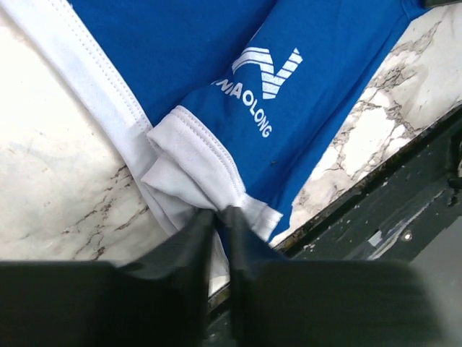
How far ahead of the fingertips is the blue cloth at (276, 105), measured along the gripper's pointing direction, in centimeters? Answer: 3 centimeters or so.
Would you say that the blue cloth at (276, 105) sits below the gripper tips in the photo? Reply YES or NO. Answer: NO.
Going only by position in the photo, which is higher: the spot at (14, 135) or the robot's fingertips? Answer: The spot at (14, 135) is higher in the photo.
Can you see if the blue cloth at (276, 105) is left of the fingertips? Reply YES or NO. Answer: NO
